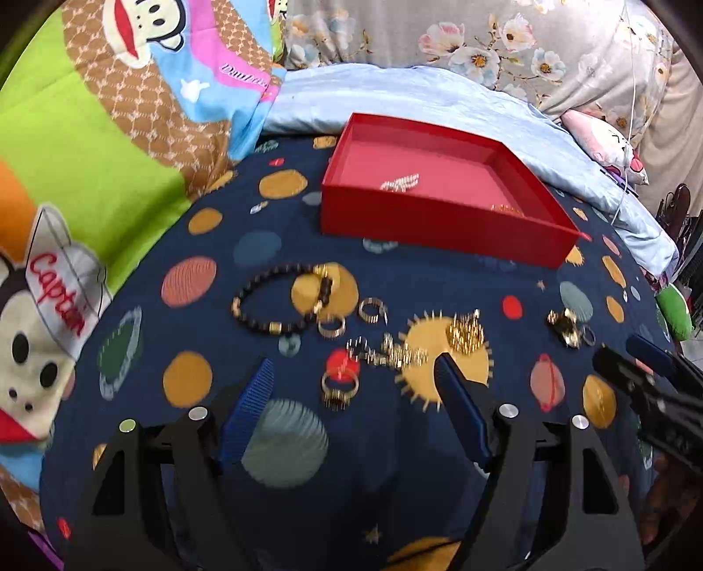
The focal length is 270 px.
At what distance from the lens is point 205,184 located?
278 mm

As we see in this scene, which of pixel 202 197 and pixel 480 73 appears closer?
pixel 202 197

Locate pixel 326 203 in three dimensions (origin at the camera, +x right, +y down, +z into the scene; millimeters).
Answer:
(-19, -62, 197)

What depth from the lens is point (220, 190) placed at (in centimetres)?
26.9

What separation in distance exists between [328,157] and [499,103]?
88.0 cm

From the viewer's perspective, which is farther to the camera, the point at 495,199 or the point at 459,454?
the point at 495,199

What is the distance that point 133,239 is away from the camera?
0.189 meters

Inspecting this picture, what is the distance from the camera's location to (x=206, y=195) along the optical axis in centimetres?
26.3

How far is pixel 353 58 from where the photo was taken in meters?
0.826

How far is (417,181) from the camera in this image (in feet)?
0.914

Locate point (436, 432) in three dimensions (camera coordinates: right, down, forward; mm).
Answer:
(46, 80, 127)

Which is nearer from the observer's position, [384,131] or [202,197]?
[202,197]

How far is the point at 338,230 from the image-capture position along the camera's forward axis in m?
0.216

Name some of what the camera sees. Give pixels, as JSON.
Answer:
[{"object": "gold ring", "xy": [338, 387]}]

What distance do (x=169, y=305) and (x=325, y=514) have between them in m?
0.169

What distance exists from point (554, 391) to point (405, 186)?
23.6 centimetres

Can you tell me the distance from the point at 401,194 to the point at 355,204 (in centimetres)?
3.5

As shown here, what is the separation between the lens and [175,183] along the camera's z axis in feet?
0.741
